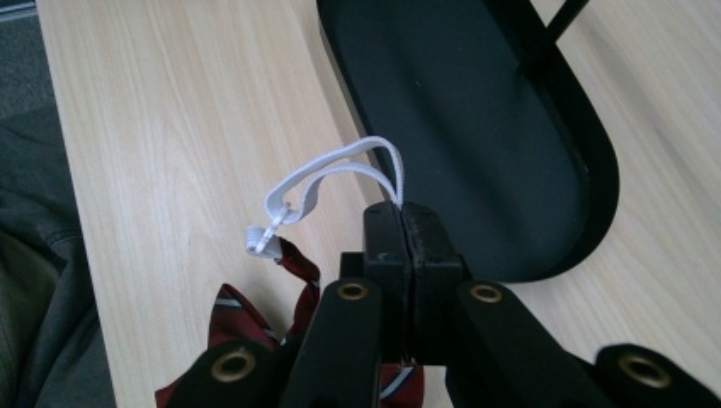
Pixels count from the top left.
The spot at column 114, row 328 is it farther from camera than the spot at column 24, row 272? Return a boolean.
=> False
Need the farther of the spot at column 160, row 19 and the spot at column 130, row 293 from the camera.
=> The spot at column 160, row 19
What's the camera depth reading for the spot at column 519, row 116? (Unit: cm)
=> 28.3 cm
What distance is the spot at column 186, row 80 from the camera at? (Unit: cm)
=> 28.0 cm
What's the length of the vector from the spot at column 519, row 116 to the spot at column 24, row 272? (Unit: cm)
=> 43.2 cm
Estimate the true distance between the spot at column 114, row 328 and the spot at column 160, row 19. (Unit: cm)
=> 23.6 cm
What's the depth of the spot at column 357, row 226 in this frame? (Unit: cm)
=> 25.7 cm
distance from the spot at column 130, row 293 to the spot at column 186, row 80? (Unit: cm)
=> 15.9 cm
